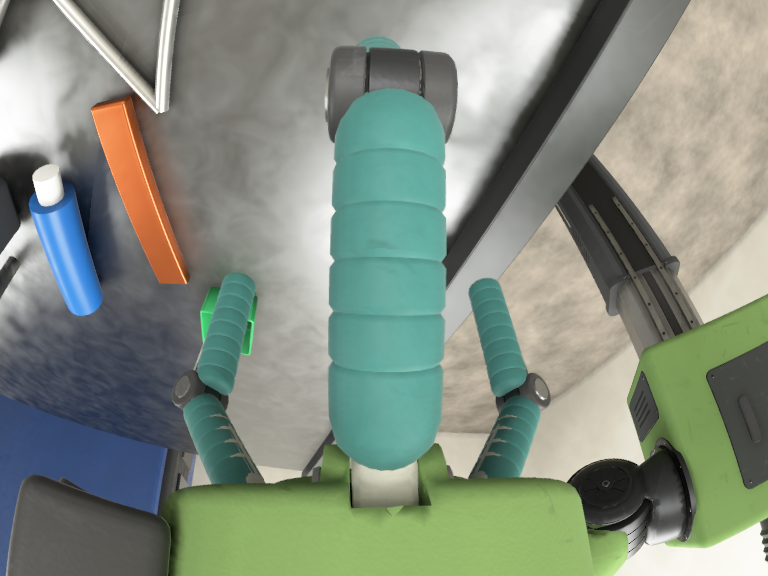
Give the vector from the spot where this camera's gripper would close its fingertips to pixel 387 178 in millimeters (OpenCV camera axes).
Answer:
(7, 10, -91)

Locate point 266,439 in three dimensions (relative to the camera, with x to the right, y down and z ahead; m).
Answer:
(-0.356, 0.459, 1.047)

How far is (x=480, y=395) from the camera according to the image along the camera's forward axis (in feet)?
9.667

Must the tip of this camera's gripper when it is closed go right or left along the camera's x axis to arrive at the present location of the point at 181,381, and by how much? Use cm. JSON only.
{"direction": "left", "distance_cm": 6.1}

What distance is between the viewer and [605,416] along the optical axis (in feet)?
8.303

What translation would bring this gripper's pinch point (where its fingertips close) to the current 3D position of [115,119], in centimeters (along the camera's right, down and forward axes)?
(-27.4, -15.5, 16.9)

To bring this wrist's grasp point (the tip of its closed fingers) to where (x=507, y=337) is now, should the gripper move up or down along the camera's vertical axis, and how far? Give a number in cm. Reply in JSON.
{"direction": "down", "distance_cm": 3.9}

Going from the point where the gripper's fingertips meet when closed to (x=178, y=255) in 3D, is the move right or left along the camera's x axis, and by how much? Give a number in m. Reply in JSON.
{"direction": "left", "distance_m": 0.272}

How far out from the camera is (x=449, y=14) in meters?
0.270

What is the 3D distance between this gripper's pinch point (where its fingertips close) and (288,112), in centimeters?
27.4

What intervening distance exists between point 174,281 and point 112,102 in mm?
272

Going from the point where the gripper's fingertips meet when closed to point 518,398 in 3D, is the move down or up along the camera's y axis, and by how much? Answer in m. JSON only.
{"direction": "down", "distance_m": 0.058}

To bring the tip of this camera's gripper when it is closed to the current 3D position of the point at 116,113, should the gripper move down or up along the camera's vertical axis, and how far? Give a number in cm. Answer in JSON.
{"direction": "up", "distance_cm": 15.9}

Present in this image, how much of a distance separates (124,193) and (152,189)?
0.040 meters

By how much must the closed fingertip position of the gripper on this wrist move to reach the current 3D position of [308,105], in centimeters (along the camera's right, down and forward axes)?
(-6.7, -15.7, 20.6)

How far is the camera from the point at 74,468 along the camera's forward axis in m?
1.134

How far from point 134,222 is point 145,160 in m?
0.093

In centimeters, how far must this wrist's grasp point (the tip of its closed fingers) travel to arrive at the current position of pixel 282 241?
36.2

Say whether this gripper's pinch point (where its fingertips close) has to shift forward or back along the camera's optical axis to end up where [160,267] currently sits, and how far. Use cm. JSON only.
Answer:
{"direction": "forward", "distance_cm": 33.6}

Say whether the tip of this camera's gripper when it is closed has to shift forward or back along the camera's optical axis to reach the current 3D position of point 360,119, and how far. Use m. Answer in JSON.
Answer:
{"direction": "back", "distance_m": 0.090}
